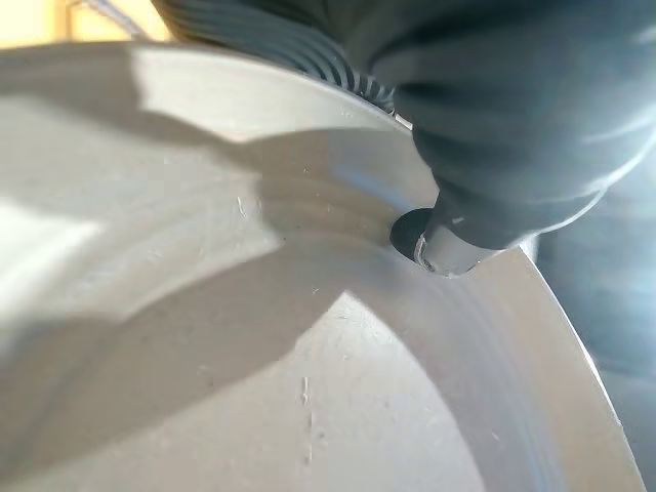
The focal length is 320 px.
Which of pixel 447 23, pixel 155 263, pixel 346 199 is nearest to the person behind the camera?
pixel 447 23

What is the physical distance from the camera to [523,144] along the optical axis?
6.4 cm

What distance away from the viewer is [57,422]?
62mm

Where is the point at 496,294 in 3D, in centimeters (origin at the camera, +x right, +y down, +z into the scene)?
(6.9, 1.3, 13.7)

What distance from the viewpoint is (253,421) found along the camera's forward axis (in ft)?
0.258

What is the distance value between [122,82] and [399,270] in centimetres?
9.6

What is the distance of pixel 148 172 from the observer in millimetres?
79

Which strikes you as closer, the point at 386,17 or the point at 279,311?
the point at 386,17

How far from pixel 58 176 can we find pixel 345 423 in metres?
0.090

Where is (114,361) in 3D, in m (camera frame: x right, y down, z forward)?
(-0.048, 0.021, 0.071)

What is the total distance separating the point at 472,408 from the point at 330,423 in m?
0.061

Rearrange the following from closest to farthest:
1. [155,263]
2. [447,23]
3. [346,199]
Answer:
[447,23] < [155,263] < [346,199]

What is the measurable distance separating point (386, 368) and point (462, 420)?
0.037 meters

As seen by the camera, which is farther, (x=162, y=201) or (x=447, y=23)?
(x=162, y=201)

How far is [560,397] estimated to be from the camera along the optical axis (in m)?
0.135

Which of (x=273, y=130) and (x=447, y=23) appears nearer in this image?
(x=447, y=23)

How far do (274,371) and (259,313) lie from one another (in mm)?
16

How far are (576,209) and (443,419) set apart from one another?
7.8 cm

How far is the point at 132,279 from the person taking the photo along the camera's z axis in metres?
0.077

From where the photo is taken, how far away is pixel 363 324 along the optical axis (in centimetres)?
10.7

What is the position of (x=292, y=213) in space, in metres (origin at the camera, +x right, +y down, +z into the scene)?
(-0.014, -0.016, 0.104)

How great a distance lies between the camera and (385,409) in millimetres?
100

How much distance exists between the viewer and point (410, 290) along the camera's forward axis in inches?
4.78
